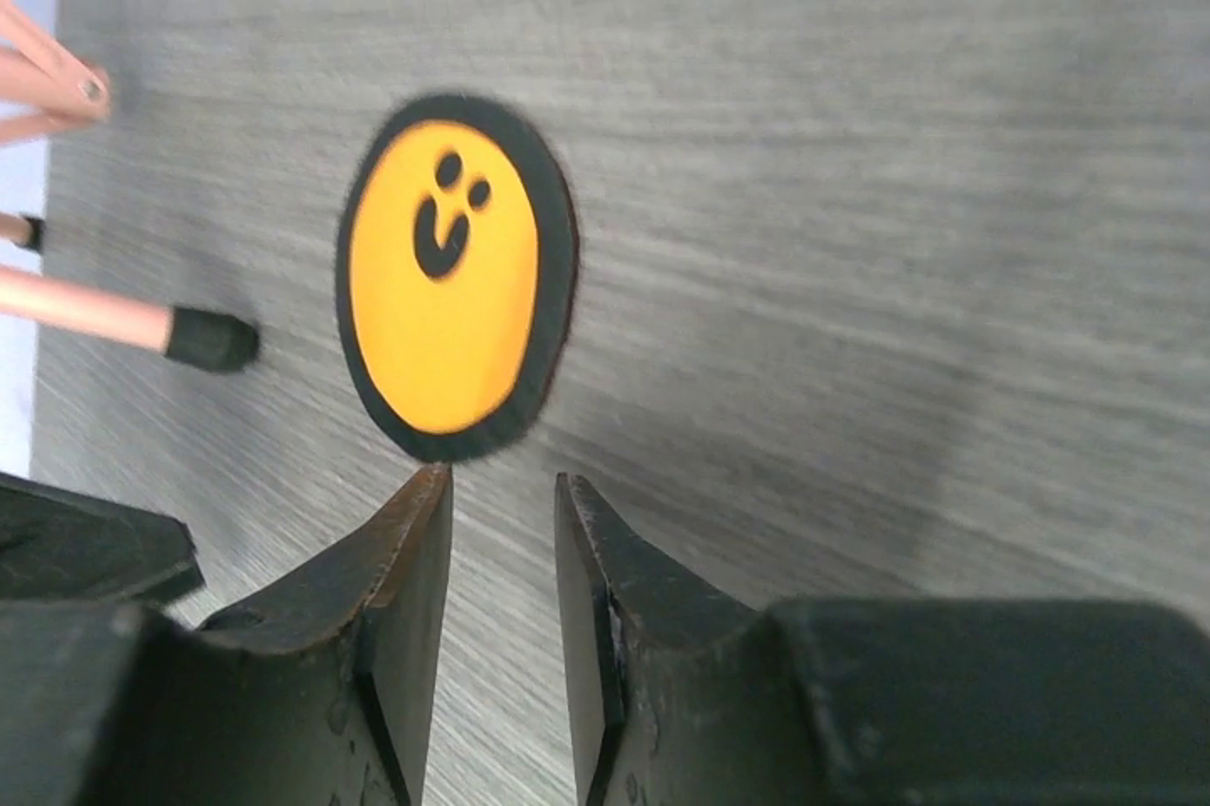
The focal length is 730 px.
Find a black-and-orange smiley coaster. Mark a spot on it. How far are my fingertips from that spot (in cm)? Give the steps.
Where the fingertips would meet: pixel (496, 488), depth ~ 14.9 cm
Black-and-orange smiley coaster: pixel (456, 267), depth ~ 17.5 cm
Ahead = object depth - fingertip depth = 17.5 - 14.9 = 2.6 cm
Right of the fingertips ~ -1.0 cm
Down from the fingertips ~ -5.0 cm
Total distance = sqrt(ahead**2 + right**2 + down**2) = sqrt(2.6**2 + (-1.0)**2 + (-5.0)**2) = 5.7 cm
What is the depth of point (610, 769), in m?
0.073
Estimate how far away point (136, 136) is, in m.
0.290
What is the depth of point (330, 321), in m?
0.213
